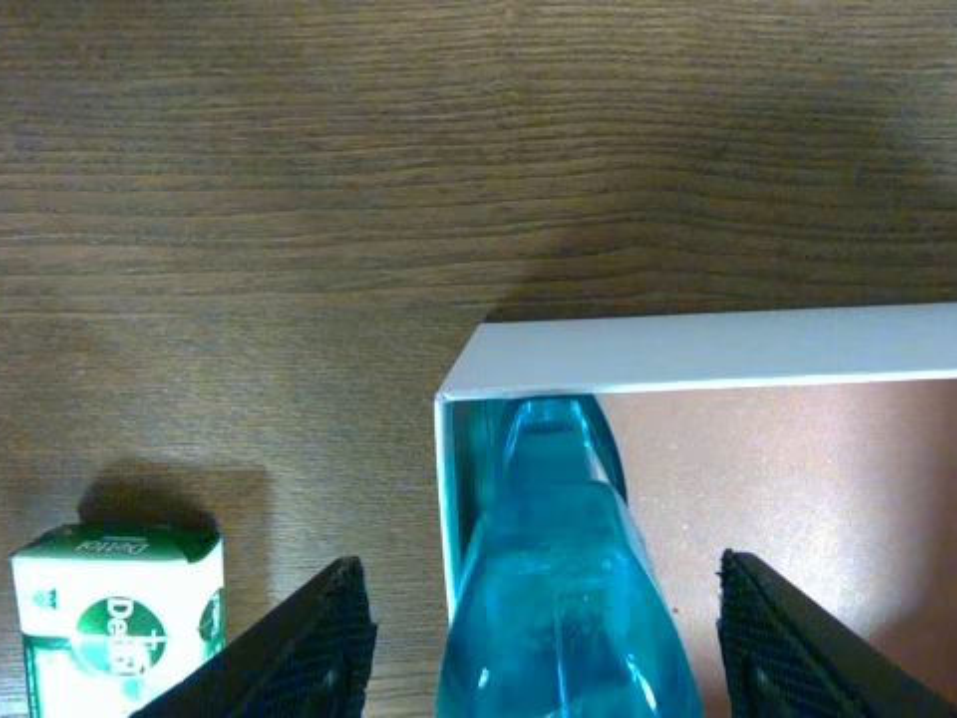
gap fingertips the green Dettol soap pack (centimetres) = 17.0
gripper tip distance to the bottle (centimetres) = 1.3
